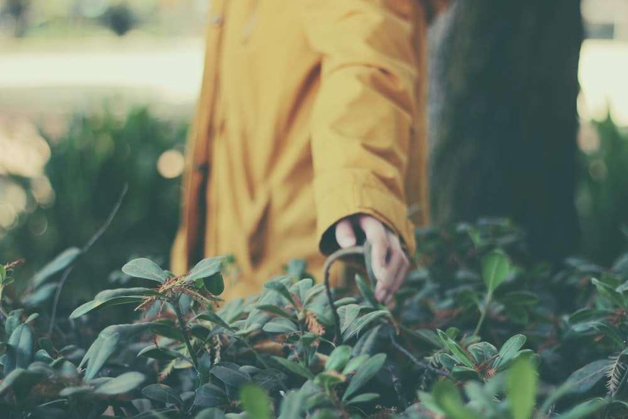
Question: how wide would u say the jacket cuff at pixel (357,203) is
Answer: Approx. 13.9 centimetres.

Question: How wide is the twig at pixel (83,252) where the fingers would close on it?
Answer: Approx. 0.4 centimetres.

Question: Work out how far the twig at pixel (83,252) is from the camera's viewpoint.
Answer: Approx. 127.9 centimetres.

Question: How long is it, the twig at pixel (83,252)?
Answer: Approx. 22.4 centimetres.

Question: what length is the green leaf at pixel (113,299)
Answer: Approx. 9.7 centimetres.

